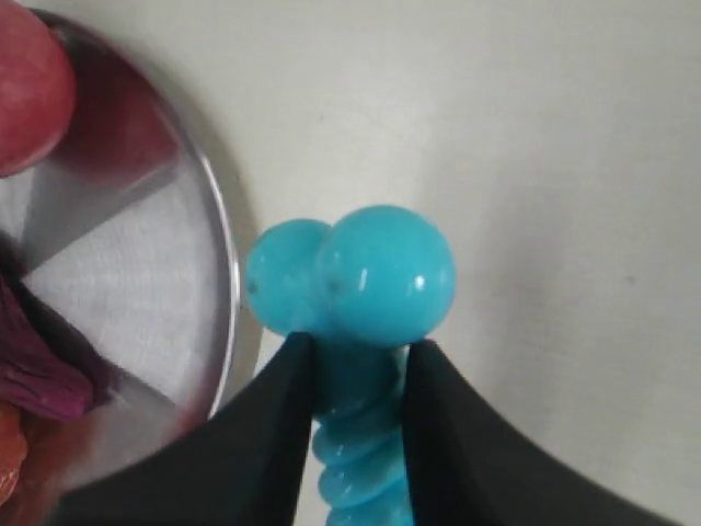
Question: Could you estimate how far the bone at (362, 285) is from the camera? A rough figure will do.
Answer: 10 centimetres from the camera.

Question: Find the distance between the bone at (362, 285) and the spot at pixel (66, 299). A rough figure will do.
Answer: Roughly 21 centimetres in a straight line.

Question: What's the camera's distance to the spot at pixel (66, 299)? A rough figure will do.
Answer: 26 centimetres from the camera.

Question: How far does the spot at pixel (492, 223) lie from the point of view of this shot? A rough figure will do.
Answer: Roughly 21 centimetres from the viewpoint.

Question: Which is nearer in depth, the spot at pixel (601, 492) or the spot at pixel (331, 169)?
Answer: The spot at pixel (601, 492) is nearer.

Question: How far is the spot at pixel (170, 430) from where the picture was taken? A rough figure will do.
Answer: Estimated at 24 centimetres.

